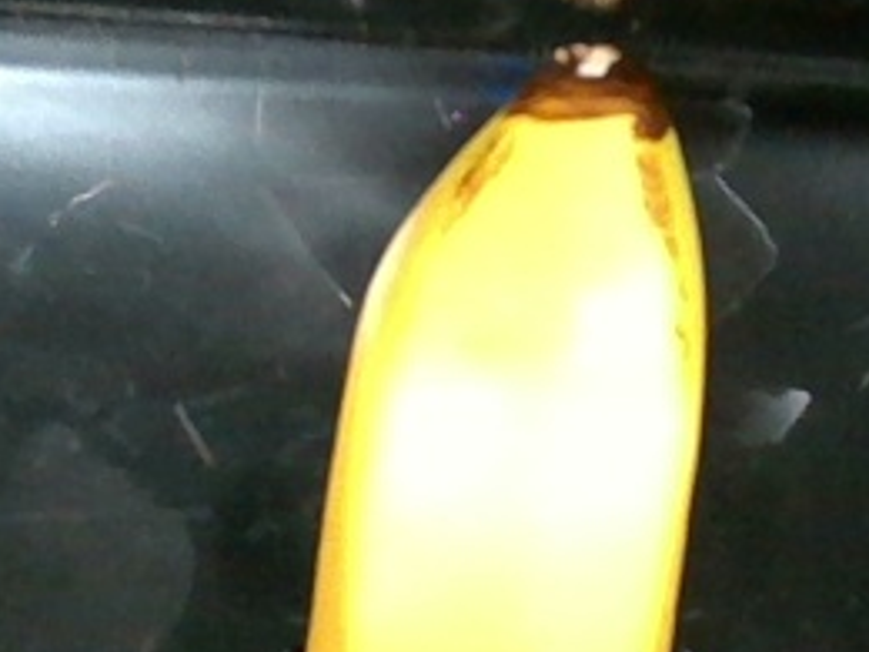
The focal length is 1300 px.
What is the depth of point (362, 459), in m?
0.12
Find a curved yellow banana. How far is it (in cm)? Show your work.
Pixel: (523, 419)
Endpoints: (322, 541), (676, 588)
Span in the image = √((676 - 322)² + (588 - 541)²) = 357 px
Actual span ≈ 3.5 cm
Depth = focal length × actual span / span in the image = 1300 × 3.5 / 357 = 12.7 cm
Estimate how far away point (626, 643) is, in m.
0.13
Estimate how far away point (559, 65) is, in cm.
13.8
